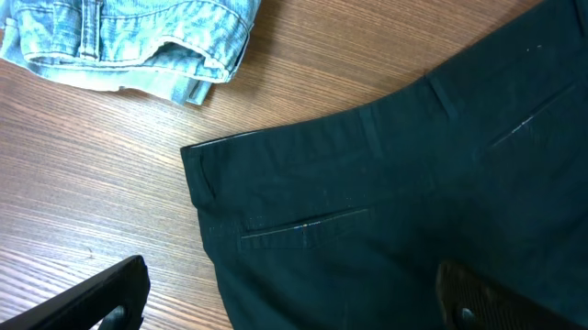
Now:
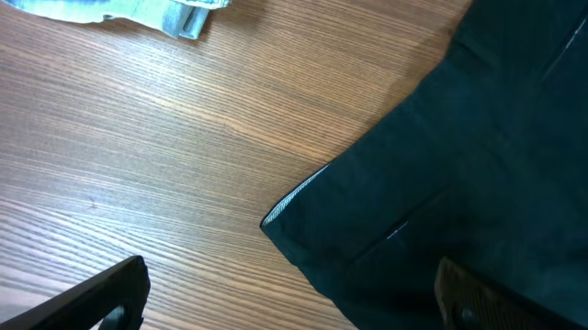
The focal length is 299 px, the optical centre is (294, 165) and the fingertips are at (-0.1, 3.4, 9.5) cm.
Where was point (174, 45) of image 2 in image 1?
[179, 109]
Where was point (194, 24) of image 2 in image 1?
[199, 92]
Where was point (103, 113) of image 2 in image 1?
[109, 168]
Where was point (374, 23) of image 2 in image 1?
[360, 92]
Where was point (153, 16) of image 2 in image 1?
[164, 88]
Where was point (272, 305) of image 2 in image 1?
out of view
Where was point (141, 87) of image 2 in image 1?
[147, 145]
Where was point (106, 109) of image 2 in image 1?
[112, 165]
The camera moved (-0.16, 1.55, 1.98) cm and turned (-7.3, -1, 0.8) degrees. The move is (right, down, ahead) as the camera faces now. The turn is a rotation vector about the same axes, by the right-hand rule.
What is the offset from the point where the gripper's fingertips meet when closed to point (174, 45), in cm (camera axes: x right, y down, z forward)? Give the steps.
In image 1: (179, 109)
Lens distortion: small
With the camera's turn undone = (179, 109) rotated by (7.3, 1, -0.8) degrees = (180, 71)
Shift in y = 71 − 45 = 26 px
Pixels from centre = 71 − 165 = -94 px
Depth = (focal length × move down − pixels from centre × move ahead) ÷ shift = (299 × 1.55 − (-94) × 1.98) ÷ 26 = (463.45 − (-186.12)) ÷ 26 = 649.57 ÷ 26 = 25.0 cm
Right of the camera ≈ -10.2 cm
Down from the camera ≈ -10.2 cm
Offset = (right, down, depth) − fingertips = (-10.2, -10.2, 25.0) − (-0.1, 3.4, 9.5) = (-10.1, -13.6, 15.5) cm
Between the fingers? no
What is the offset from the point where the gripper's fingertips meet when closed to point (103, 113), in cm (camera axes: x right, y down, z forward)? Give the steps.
In image 1: (109, 168)
Lens distortion: small, but the parallax is too slight for a reliable depth
Depth ≈ 25.7 cm
Right of the camera ≈ -16.6 cm
Down from the camera ≈ -4.6 cm
Offset = (right, down, depth) − fingertips = (-16.6, -4.6, 25.7) − (-0.1, 3.4, 9.5) = (-16.5, -8.0, 16.2) cm
Between the fingers? no
